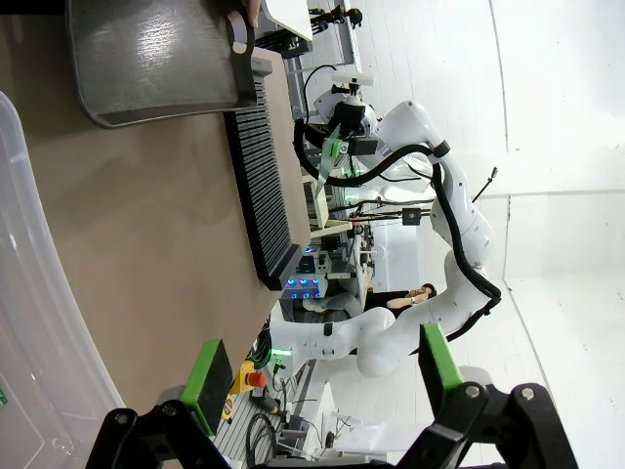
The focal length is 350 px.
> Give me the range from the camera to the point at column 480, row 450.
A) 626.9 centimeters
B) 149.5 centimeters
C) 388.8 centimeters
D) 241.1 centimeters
D)
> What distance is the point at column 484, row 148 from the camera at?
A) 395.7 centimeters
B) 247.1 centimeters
A)
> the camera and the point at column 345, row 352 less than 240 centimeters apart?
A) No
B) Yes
B)
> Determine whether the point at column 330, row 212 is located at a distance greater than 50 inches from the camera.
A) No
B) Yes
B)
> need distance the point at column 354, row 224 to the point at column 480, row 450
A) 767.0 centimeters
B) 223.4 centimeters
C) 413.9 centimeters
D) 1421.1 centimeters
B)
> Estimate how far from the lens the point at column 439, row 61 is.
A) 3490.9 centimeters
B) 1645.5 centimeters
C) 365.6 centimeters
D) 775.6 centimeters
C)
